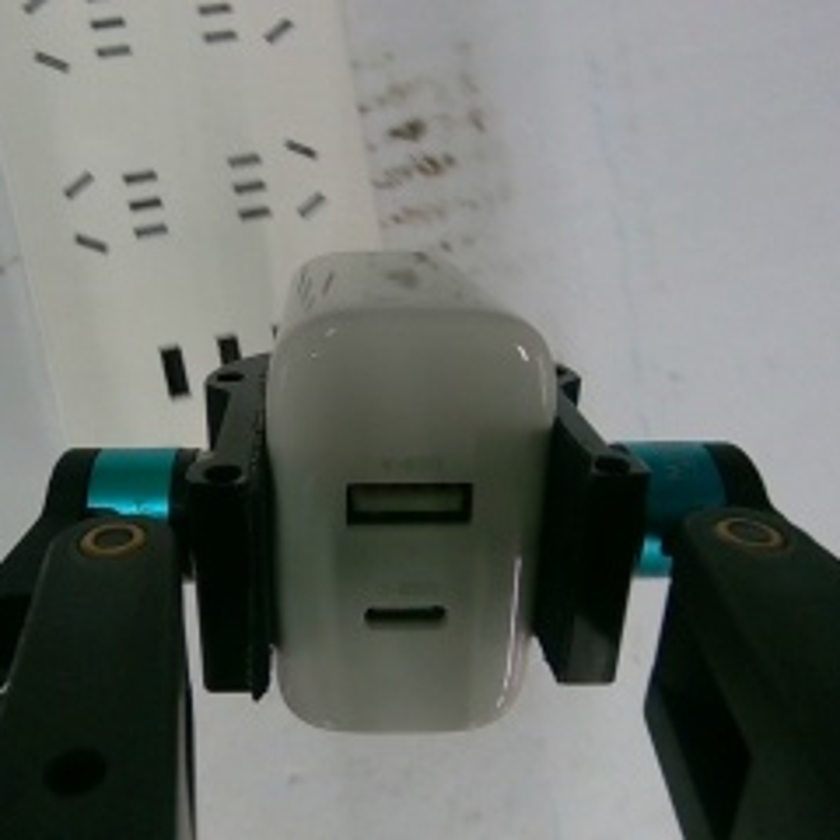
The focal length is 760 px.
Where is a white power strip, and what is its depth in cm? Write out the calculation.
Position in the image: (173, 106)
Opposite edges: (17, 233), (366, 174)
Apparent size = √((366 - 17)² + (233 - 174)²) = 354 px
Physical size ≈ 8.4 cm
Distance = focal length × physical size / apparent size = 760 × 8.4 / 354 = 18.0 cm
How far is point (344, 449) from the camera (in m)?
0.086
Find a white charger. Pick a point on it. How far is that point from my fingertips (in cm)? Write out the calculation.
Where the fingertips would meet: at (370, 463), depth ≈ 11.2 cm
White charger: at (411, 393), depth ≈ 8.5 cm
Ahead = object depth - fingertip depth = 8.5 - 11.2 = -2.7 cm
Right of the fingertips ≈ 0.2 cm
Down from the fingertips ≈ -0.9 cm
Straight-line distance = √(ahead² + right² + down²) = √((-2.7)² + 0.2² + (-0.9)²) = 2.9 cm
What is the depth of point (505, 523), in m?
0.089
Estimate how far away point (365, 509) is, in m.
0.088
